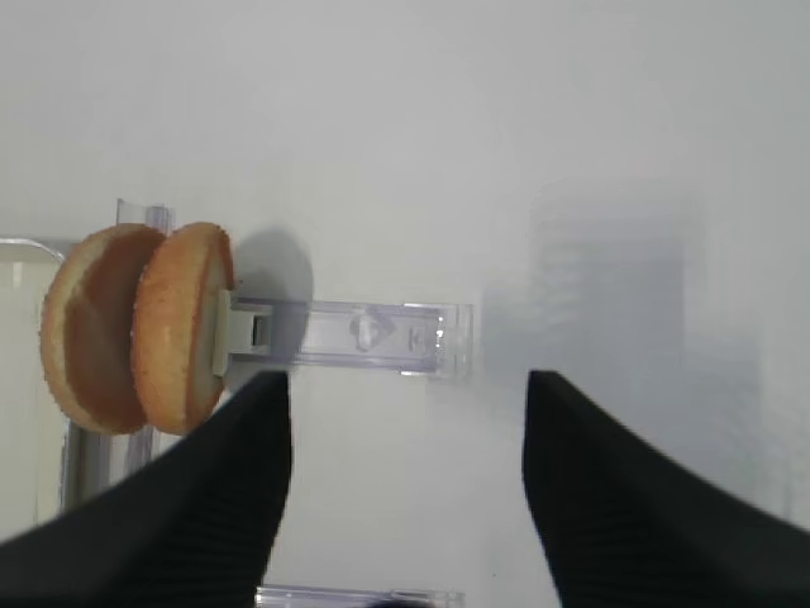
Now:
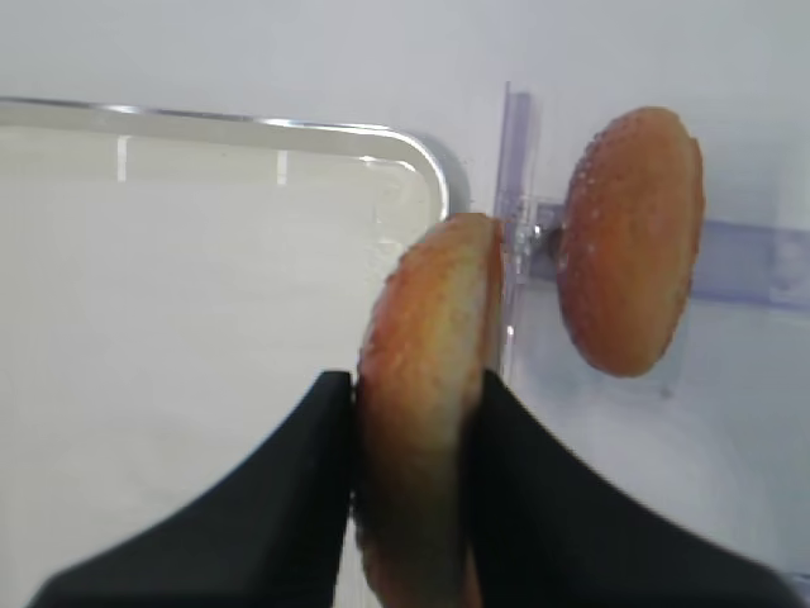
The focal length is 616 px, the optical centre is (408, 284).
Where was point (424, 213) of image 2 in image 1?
hidden
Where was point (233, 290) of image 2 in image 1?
out of view
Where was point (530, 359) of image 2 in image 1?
hidden
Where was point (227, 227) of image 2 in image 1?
out of view
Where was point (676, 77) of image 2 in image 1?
[275, 192]
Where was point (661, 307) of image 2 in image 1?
[164, 374]
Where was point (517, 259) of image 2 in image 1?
hidden
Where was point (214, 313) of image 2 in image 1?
out of view
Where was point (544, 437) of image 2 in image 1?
on the gripper
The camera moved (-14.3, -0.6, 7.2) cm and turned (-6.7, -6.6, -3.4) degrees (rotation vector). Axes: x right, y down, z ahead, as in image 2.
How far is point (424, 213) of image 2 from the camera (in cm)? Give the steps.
Match in image 1: hidden, so can't triangulate
Depth ≈ 28.5 cm
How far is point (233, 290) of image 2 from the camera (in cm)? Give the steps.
Match in image 1: out of view, so can't triangulate
Depth ≈ 30.5 cm
